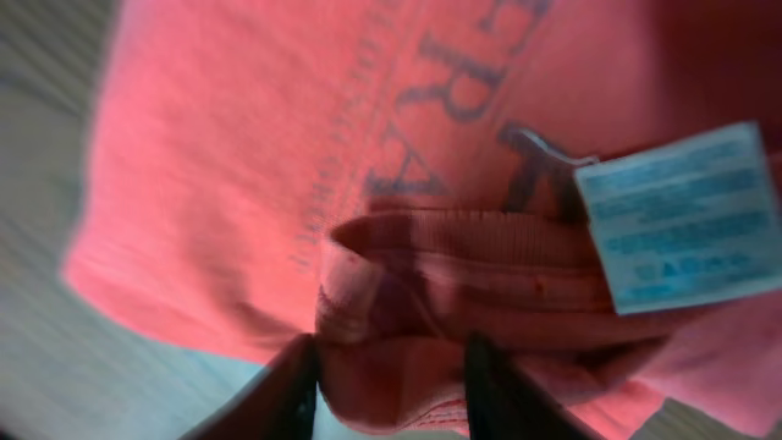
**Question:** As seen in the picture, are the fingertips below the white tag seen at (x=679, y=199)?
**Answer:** Yes.

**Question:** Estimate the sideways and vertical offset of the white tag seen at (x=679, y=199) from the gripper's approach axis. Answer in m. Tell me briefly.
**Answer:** It's 0.064 m to the right and 0.039 m up.

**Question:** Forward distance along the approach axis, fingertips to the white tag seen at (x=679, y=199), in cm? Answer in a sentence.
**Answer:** Counting only the direction the gripper points, the white tag seen at (x=679, y=199) is ahead of the jaw tips by 0.9 cm.

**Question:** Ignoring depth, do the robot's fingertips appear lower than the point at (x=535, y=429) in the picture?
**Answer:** No.

